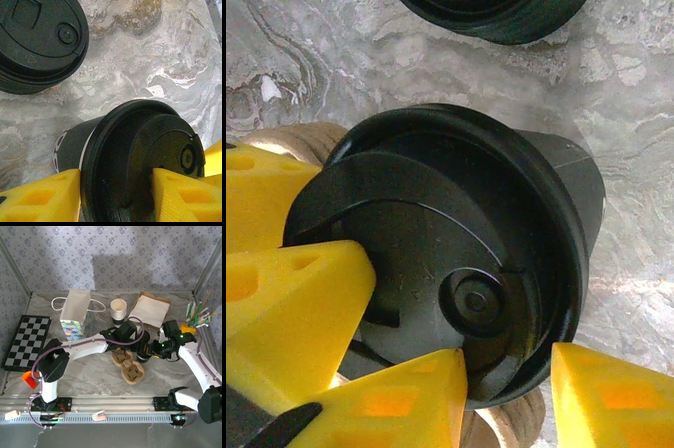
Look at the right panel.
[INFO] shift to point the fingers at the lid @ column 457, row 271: 1 centimetre left, then 3 centimetres up.
